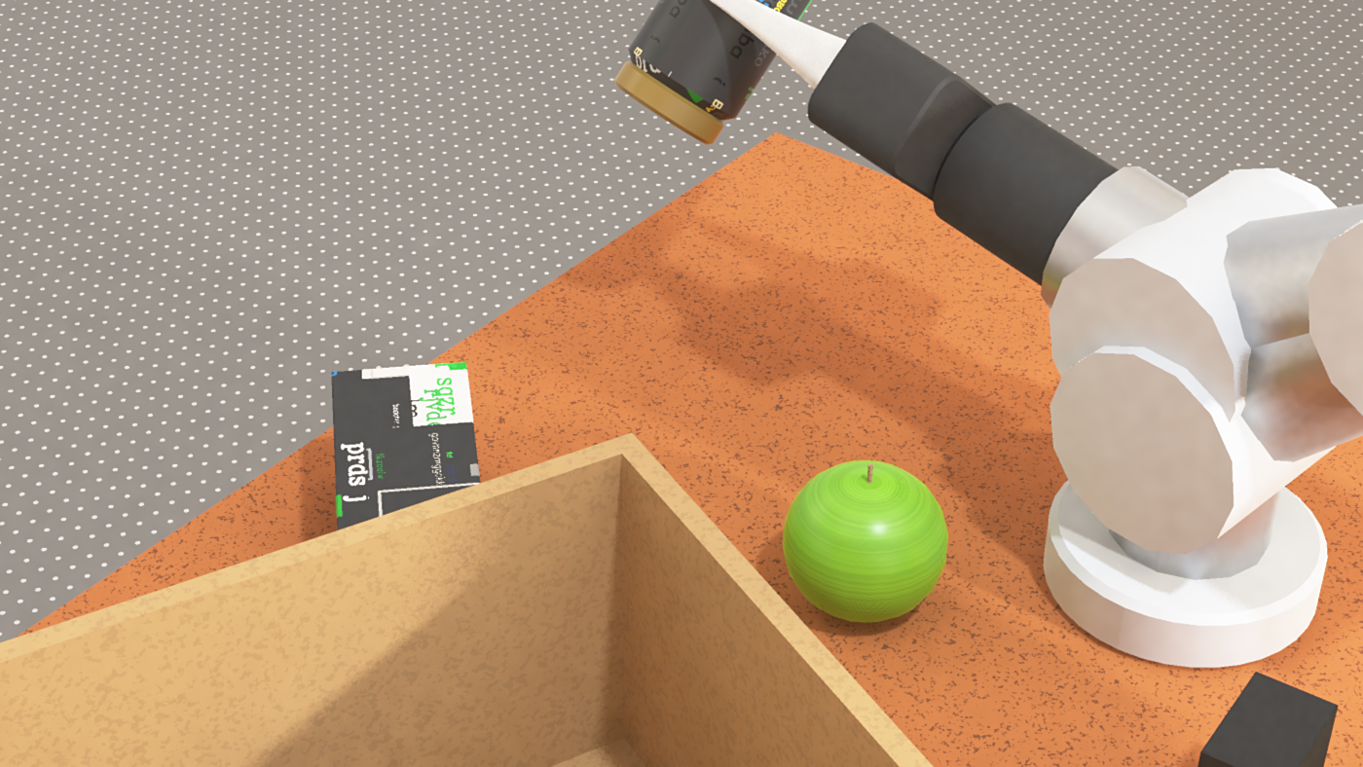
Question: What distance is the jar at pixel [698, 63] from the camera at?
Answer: 121.8 centimeters

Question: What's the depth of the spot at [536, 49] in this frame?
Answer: 311.3 centimeters

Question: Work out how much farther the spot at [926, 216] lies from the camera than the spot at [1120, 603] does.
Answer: 34.1 centimeters

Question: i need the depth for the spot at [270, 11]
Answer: 319.4 centimeters

